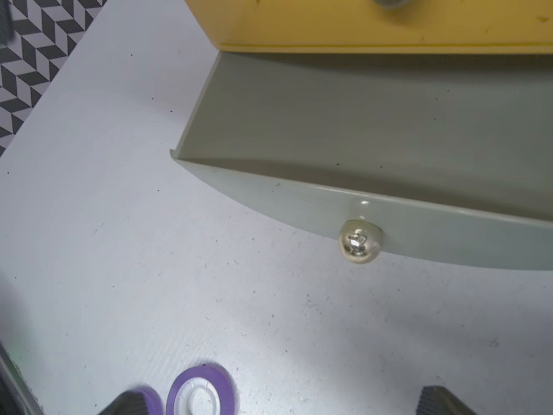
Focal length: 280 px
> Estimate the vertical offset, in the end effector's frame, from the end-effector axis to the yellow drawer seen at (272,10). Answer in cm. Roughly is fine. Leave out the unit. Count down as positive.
-12
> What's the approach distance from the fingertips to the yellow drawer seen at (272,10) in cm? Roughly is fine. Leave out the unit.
10
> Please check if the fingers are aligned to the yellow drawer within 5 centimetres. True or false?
False
